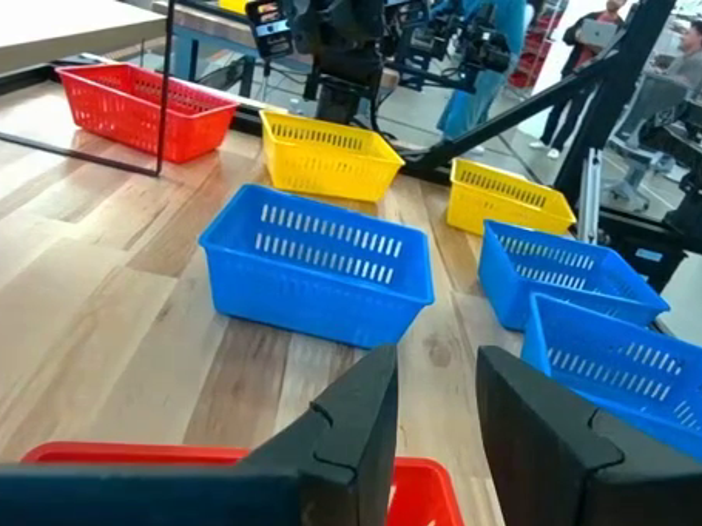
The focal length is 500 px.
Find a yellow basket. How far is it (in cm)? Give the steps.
Location: (508, 207)
Opposite edges: (451, 191), (569, 225)
Span in pixels = sqrt((569 - 451)^2 + (225 - 191)^2) = 123 px
Actual span ≈ 15.6 cm
Distance from the camera = focal length * actual span / span in pixels = 500 * 15.6 / 123 = 63.4 cm
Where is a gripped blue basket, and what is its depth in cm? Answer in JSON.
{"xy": [531, 261], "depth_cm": 53.2}
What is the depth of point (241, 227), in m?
0.39
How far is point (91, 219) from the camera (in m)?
0.40
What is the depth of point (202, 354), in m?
0.31
